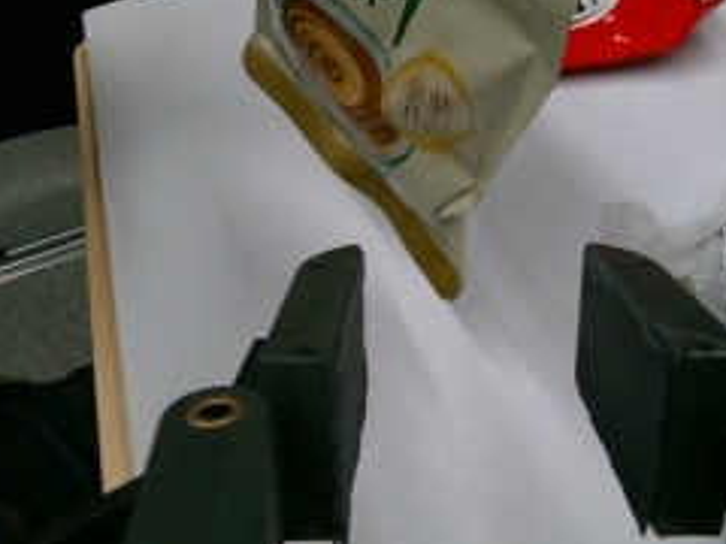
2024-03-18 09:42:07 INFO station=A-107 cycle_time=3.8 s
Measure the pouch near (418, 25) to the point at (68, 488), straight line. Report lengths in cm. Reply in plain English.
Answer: About 25.8 centimeters apart.
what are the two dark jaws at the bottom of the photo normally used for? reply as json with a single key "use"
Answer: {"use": "gripping and holding objects"}
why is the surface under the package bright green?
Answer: it isn't green, it's white.
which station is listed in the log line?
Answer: the station listed is A-107.
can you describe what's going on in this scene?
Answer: a dark two-jaw gripper is open over a white surface with a wooden edge on the left. a pale food package with a gold bottom edge sits just beyond the jaws, with something red and shiny at the top right and some clear plastic on the right. the area off to the left is dark and grey.
